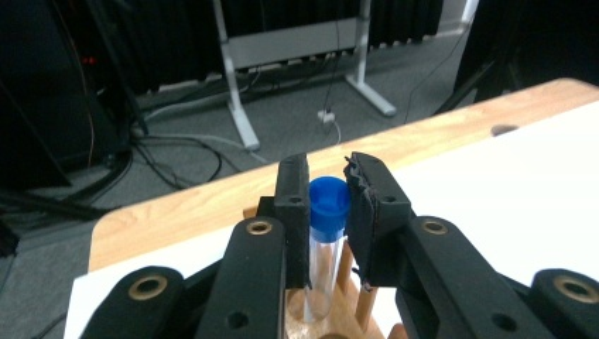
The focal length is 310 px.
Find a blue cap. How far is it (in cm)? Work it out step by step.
Pixel: (329, 191)
Opposite edges: (329, 177), (329, 242)
Size in the image = 242 - 177 = 65 px
Physical size: about 2.1 cm
Depth = focal length * physical size / size in the image = 310 * 2.1 / 65 = 10.0 cm
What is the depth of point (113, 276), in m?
0.270
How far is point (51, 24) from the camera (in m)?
0.977
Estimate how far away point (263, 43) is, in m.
1.540
